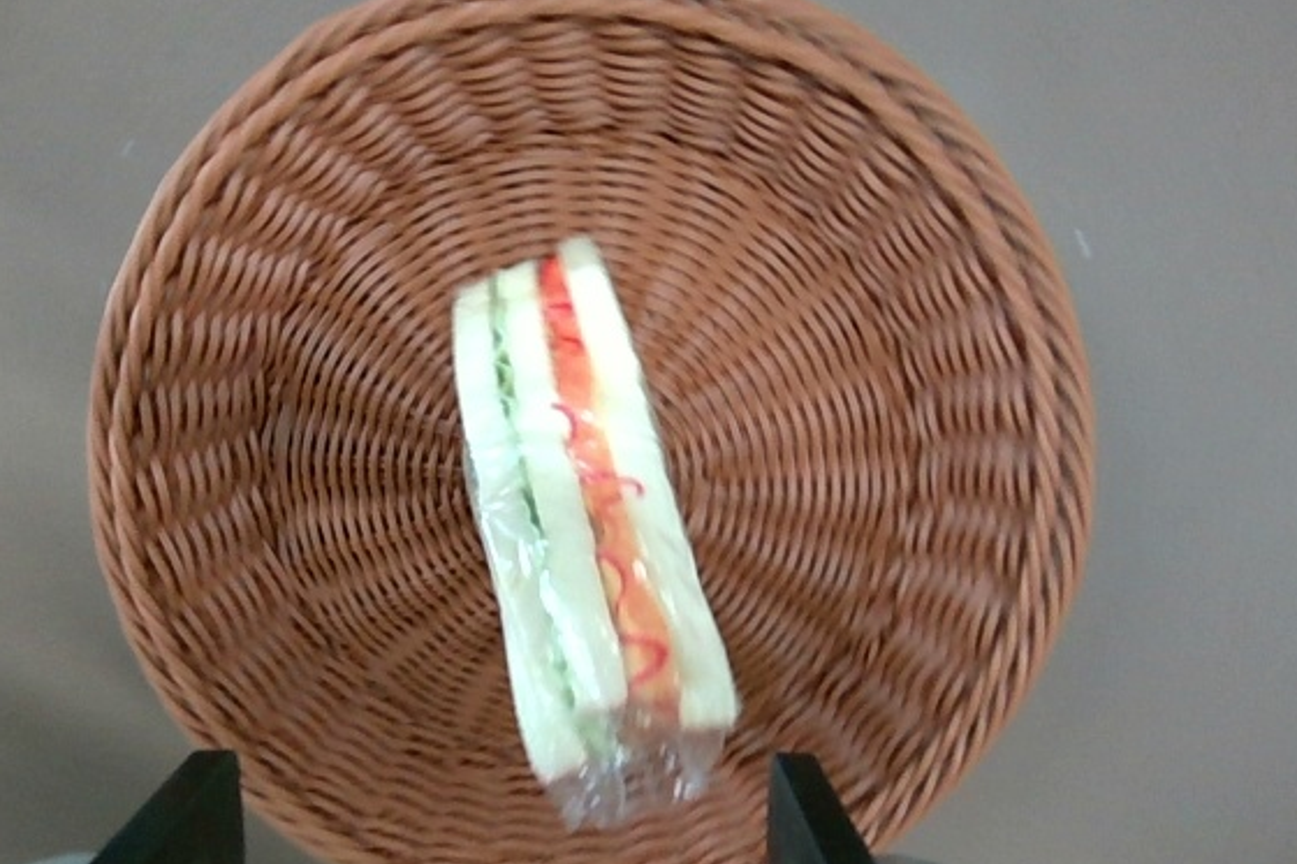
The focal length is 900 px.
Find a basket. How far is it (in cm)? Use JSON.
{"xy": [295, 469], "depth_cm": 30.3}
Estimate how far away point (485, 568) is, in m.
0.314
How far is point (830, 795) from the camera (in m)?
0.130
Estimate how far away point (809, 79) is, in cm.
23.8
